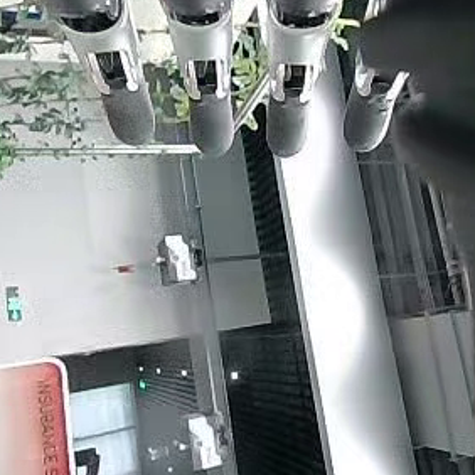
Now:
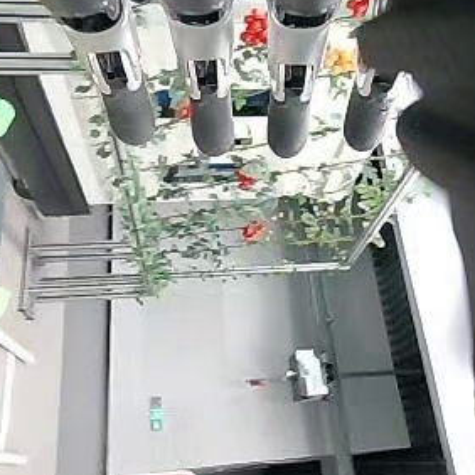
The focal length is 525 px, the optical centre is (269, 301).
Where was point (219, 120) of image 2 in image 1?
moved
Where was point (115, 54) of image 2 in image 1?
on the gripper
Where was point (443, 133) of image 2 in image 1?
on the gripper
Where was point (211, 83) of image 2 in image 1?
on the gripper
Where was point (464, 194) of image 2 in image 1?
on the gripper
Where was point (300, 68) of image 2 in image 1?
on the gripper
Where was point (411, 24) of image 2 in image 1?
on the gripper
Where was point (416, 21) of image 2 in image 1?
on the gripper
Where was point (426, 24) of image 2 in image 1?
on the gripper
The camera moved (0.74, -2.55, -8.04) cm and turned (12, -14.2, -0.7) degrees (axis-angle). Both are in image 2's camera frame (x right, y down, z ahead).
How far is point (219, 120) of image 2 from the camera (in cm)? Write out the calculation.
In image 1: it moved, so can't triangulate
Depth by eye ≈ 17.6 cm
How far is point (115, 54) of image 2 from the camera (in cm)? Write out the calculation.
In image 1: it moves with the camera, so can't triangulate
Depth by eye ≈ 12.8 cm
